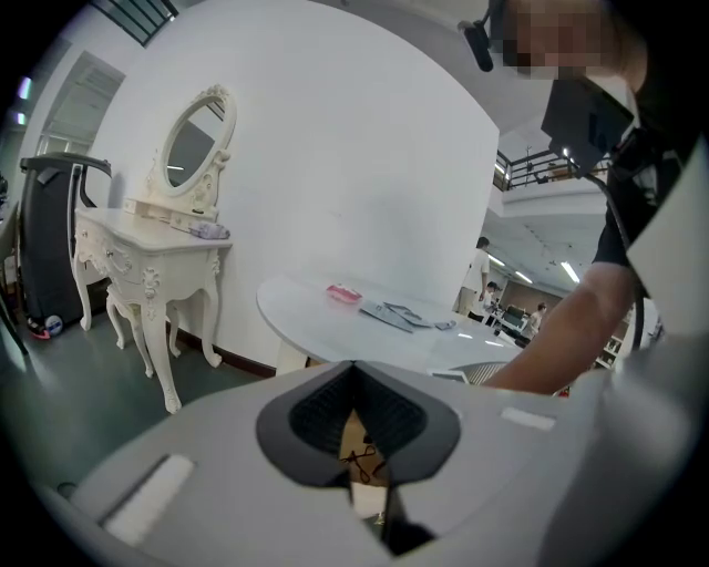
Give the pixel coordinates of a round table.
<331, 322>
